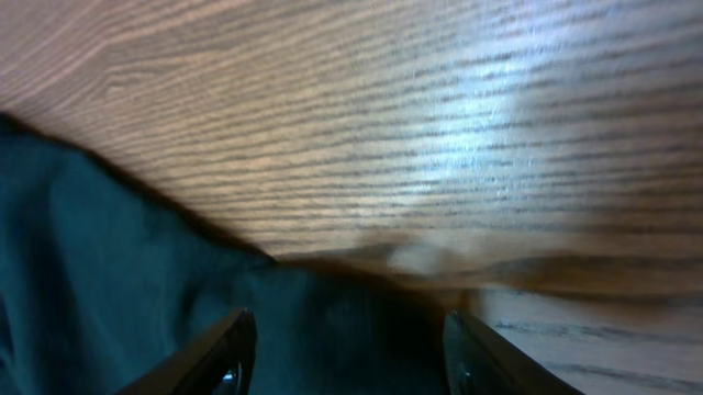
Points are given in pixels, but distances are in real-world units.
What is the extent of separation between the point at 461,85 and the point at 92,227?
18.7cm

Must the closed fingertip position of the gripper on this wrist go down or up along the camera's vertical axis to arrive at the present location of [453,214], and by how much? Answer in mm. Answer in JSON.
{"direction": "up", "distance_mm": 29}

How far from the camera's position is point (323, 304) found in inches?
4.66

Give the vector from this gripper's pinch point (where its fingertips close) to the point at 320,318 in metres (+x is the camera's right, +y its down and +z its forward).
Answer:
(-0.009, 0.005, 0.022)

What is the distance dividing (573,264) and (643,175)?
2.8cm

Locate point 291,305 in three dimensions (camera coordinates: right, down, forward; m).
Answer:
(-0.019, 0.038, 0.122)

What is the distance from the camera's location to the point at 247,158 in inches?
5.80

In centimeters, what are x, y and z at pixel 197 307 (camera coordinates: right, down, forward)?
(-5.9, 4.4, 13.9)

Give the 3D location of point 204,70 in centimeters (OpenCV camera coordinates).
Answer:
(-6.1, -5.3, 15.1)

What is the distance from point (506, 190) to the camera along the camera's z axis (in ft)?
0.327

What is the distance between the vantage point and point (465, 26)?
9.8 centimetres

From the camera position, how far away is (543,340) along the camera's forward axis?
102 mm

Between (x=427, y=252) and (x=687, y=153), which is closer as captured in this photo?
(x=687, y=153)

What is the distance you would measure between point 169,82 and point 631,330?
0.630ft

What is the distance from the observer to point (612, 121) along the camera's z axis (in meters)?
0.085

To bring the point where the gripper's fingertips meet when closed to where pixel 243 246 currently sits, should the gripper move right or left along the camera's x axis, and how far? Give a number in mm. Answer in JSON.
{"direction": "left", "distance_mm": 46}

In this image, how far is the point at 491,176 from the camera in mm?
101

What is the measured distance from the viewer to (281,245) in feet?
0.481

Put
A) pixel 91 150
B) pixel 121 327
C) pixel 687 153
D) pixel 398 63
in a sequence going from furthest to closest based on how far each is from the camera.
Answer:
pixel 91 150 > pixel 121 327 > pixel 398 63 > pixel 687 153

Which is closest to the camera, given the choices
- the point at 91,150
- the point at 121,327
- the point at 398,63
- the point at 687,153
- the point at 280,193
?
the point at 687,153

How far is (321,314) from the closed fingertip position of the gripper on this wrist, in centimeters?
2.5

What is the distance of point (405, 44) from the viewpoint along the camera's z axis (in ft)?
0.349

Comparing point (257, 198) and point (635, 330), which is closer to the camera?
point (635, 330)

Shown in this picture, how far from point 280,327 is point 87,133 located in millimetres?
178

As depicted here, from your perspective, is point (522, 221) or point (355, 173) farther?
point (355, 173)

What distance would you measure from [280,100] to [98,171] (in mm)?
124

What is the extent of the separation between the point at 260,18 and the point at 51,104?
0.184 meters
